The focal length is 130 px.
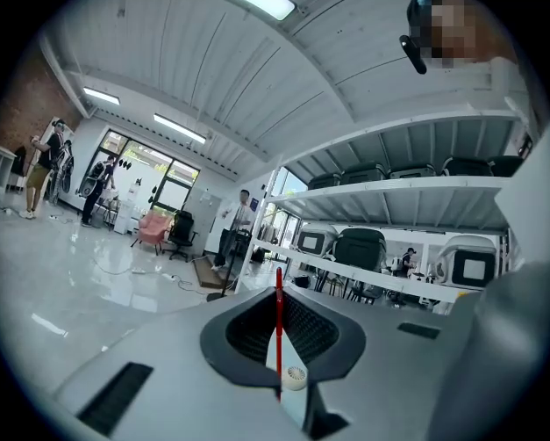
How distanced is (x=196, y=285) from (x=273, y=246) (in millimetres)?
1777

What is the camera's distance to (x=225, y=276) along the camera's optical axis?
2401mm

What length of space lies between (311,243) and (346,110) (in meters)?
1.588

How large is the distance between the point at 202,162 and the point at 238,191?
145.5cm

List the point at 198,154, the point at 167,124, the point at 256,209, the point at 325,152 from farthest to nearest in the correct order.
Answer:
1. the point at 256,209
2. the point at 198,154
3. the point at 167,124
4. the point at 325,152

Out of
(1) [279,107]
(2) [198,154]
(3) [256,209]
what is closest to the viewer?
(1) [279,107]

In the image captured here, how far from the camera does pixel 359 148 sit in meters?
0.819

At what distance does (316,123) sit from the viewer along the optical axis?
1699 mm

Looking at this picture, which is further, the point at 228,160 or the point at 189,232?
the point at 228,160

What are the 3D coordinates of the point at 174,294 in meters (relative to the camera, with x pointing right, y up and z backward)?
(-1.333, -0.979, -1.370)

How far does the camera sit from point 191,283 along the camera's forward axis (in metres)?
1.868

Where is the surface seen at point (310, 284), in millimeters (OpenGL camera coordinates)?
(736, -1344, -2584)

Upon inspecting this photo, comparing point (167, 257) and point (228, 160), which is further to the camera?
point (228, 160)

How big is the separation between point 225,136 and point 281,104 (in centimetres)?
126.7

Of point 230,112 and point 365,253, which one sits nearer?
point 365,253

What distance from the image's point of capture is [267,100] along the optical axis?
5.057ft

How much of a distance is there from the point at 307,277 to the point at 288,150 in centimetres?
256.4

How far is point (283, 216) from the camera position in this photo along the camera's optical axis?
5229mm

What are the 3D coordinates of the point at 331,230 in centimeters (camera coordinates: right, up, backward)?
(38.3, -6.9, -86.2)

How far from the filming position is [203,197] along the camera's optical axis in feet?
11.087

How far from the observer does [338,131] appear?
1.536m

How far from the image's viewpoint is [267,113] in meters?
1.779

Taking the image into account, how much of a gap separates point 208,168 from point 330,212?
3885 millimetres
